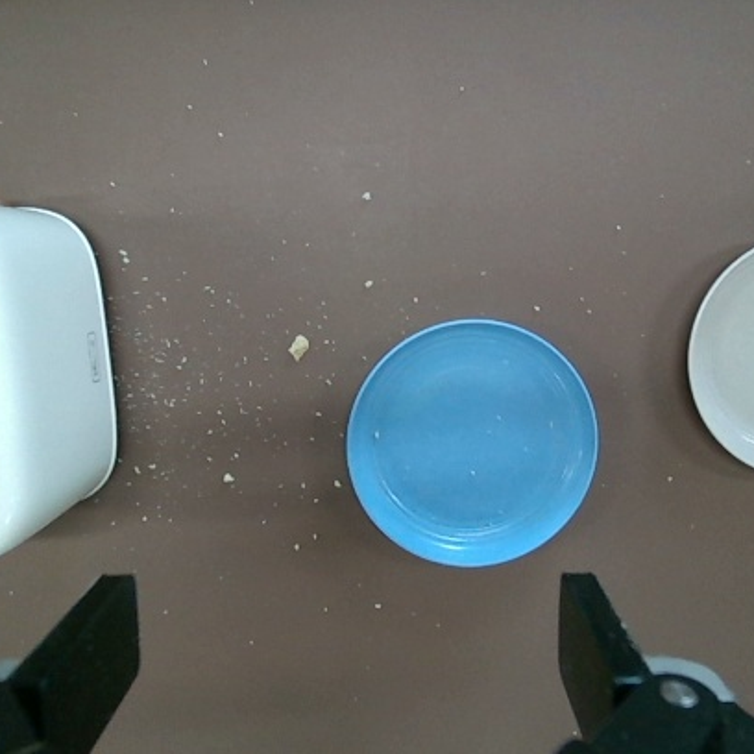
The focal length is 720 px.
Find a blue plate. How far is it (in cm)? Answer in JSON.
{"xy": [474, 431], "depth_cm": 57.7}
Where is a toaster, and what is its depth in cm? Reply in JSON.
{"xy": [10, 272], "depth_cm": 42.7}
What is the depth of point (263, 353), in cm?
57.4
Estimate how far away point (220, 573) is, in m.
0.587
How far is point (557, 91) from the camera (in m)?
0.564
